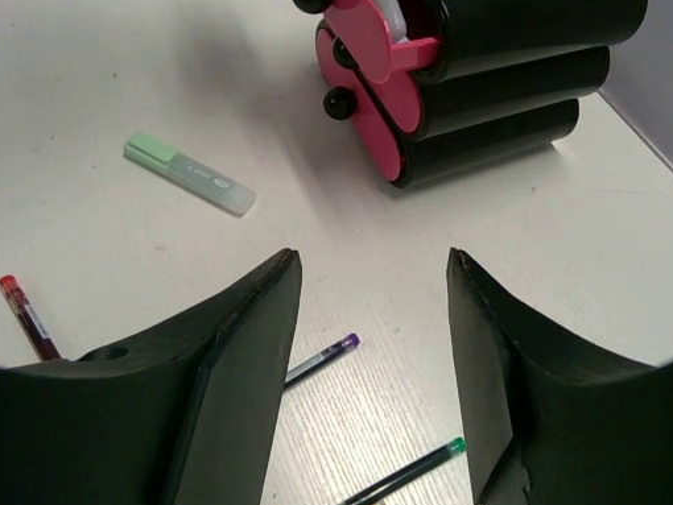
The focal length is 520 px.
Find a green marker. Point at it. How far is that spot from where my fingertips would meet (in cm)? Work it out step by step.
Where the fingertips would meet: pixel (372, 263), depth ≈ 14.9 cm
Green marker: pixel (192, 174), depth ≈ 41.8 cm
Forward = object depth − fingertip depth = 41.8 − 14.9 = 26.9 cm
Right of the fingertips ≈ -15.8 cm
Down from the fingertips ≈ -4.2 cm
Total distance = √(forward² + right² + down²) = √(26.9² + (-15.8)² + (-4.2)²) = 31.5 cm
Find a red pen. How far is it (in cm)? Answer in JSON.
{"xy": [25, 317], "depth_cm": 33.7}
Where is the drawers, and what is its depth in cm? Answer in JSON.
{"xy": [408, 54], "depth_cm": 32.9}
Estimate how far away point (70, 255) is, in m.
0.373
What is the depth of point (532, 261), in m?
0.446
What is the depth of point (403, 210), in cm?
45.2
